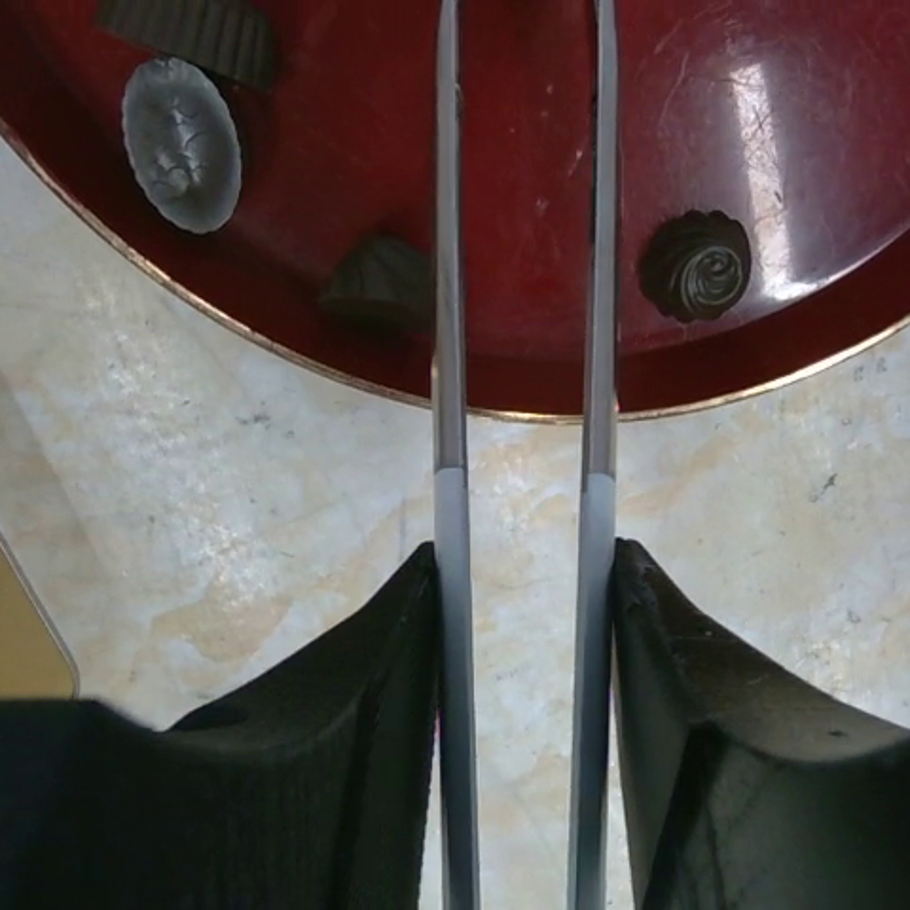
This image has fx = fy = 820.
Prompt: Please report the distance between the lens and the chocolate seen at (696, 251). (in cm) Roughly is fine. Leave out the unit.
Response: 20

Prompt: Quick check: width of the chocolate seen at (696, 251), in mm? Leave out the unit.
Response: 28

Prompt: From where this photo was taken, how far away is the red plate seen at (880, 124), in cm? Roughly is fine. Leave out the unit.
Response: 21

